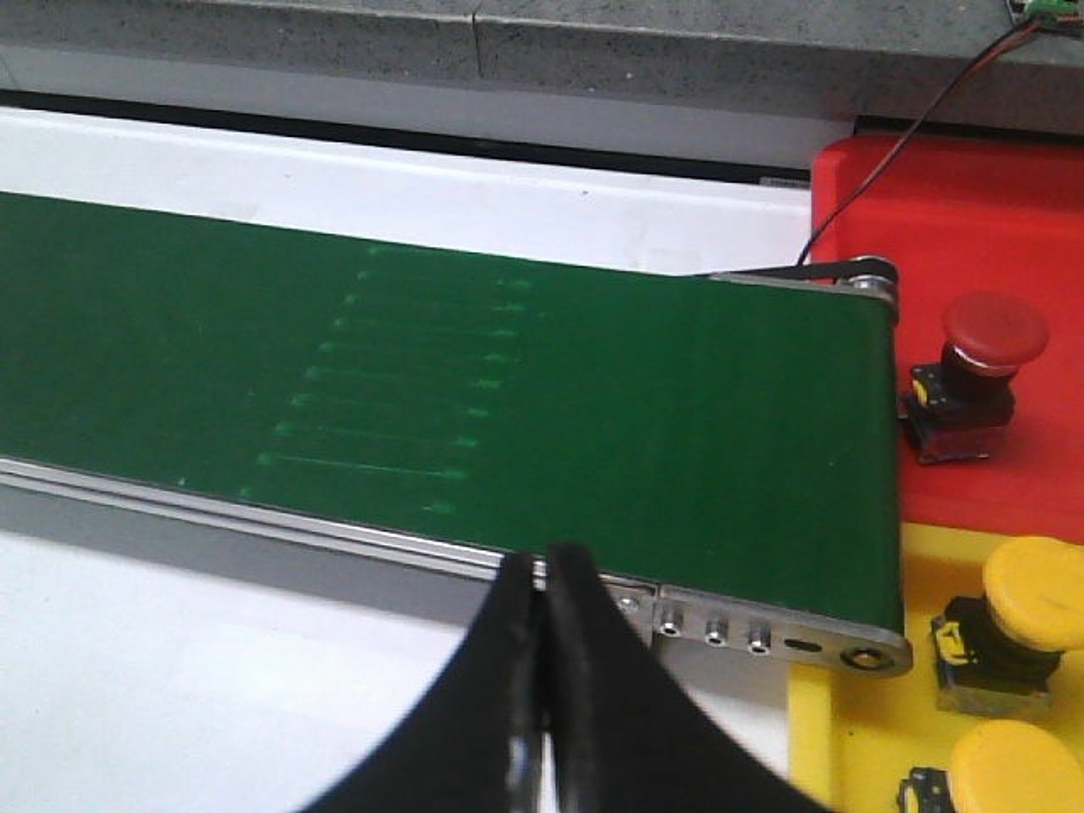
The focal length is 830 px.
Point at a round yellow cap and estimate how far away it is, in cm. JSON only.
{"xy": [1034, 576], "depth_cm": 26.1}
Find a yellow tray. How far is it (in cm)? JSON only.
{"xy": [859, 729], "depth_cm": 30.6}
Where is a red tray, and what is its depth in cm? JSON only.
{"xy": [973, 215], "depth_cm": 47.9}
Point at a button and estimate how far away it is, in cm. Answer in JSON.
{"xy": [1000, 331], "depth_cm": 32.7}
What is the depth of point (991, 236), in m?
0.471
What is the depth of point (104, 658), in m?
0.345
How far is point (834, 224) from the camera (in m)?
0.439
